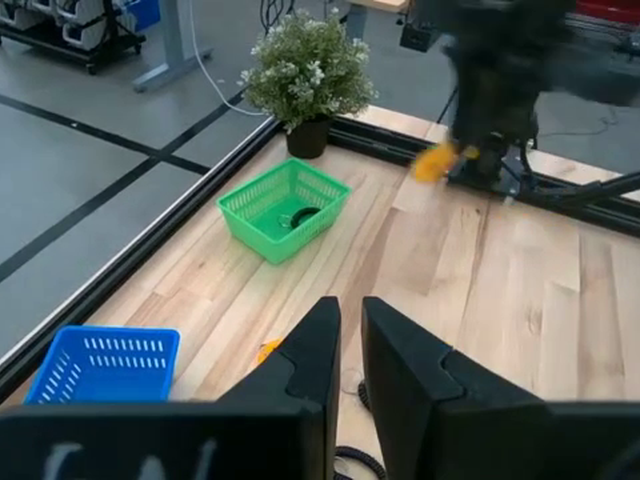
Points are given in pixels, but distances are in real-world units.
[INFO] distance between the spot at (595, 142) and the spot at (228, 315): 115in.
[INFO] distance between the spot at (556, 203) and the spot at (460, 319): 12in.
[INFO] distance between the spot at (64, 316) and the spot at (114, 243): 54in.
[INFO] farther target (the spot at (556, 203), the spot at (331, 310)): The spot at (556, 203).
[INFO] camera depth of the spot at (228, 315): 20in.
[INFO] estimated depth of the spot at (595, 142): 106in.
